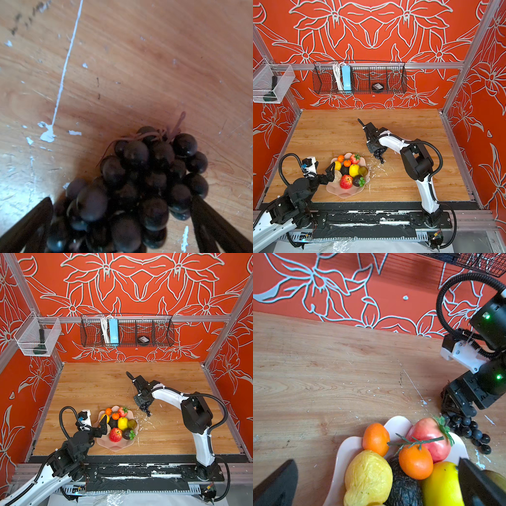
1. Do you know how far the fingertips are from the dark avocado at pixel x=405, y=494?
0.137 m.
